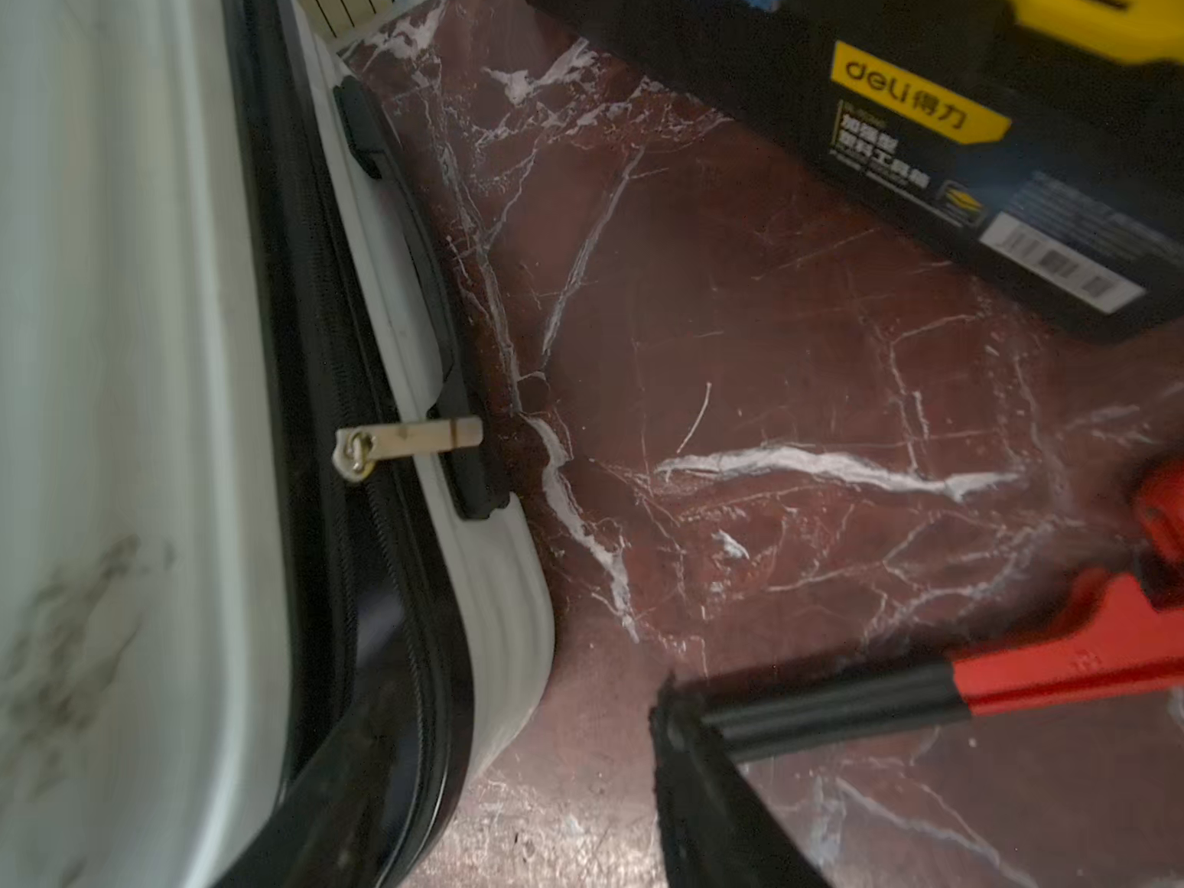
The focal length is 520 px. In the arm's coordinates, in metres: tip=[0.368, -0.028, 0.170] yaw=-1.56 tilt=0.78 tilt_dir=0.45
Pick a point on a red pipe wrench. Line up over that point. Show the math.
Red pipe wrench: pixel (1104, 652)
Where the gripper would land: (651, 620)
Offset right in the image: about 0.145 m
Offset up in the image: about -0.001 m
Image right, in the arm's axes = (cos(yaw), sin(yaw)) = (cos(-1.56), sin(-1.56)) = (0.011, -1.000)
Image up, in the arm's axes = (-sin(yaw), cos(yaw)) = (1.000, 0.011)
Move = offset right * image right + offset up * image up = 0.145 * (0.011, -1.000) + (-0.001) * (1.000, 0.011) = (0.001, -0.145) m
New position = tip + move = (0.368, -0.028) + (0.001, -0.145) = (0.369, -0.173) m
Length of the move = sqrt(0.001^2 + (-0.145)^2) = 0.145 m
Lined up before the move (within 0.02 m)? 0.145 >= 0.02, so no
